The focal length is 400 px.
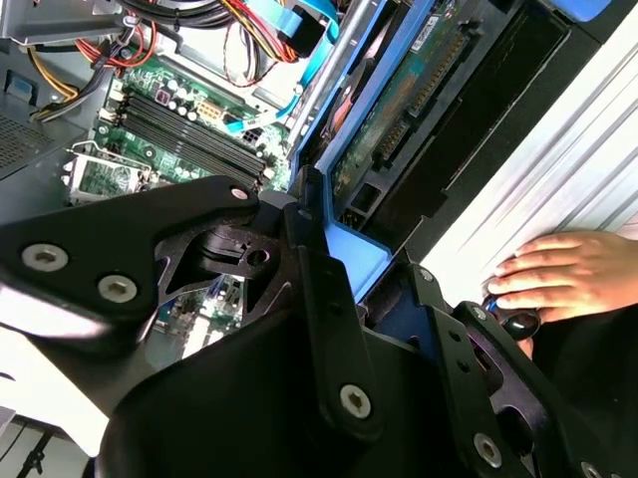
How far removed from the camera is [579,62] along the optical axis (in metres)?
0.18

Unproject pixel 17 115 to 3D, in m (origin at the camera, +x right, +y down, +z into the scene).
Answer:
(-0.256, -0.104, 0.333)

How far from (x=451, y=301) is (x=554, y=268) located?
119mm

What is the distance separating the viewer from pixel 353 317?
0.08 m

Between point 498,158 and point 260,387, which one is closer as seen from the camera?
point 260,387

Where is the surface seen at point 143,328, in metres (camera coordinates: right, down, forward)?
(-0.030, 0.016, 0.067)

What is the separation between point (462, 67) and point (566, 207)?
372 mm

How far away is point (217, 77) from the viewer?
34.2 centimetres

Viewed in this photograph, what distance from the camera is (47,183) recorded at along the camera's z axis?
1.094 feet

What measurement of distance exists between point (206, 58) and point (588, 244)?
16.59 inches

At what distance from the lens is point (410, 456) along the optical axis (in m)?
0.07

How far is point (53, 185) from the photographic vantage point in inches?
13.62

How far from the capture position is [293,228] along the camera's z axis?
10.9cm

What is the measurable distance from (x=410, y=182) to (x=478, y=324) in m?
0.05

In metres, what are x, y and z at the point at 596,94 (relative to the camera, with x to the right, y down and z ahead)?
(0.257, -0.132, 0.359)

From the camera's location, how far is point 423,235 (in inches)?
9.09

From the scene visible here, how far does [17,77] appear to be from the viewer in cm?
34.1

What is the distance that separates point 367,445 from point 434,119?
10.0 centimetres

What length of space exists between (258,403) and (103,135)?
0.37 m

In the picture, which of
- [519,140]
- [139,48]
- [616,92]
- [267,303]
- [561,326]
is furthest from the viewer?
[561,326]

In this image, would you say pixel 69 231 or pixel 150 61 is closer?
pixel 69 231

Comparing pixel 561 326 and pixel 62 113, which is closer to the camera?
pixel 62 113

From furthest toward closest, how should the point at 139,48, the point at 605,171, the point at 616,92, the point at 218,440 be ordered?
the point at 605,171
the point at 616,92
the point at 139,48
the point at 218,440
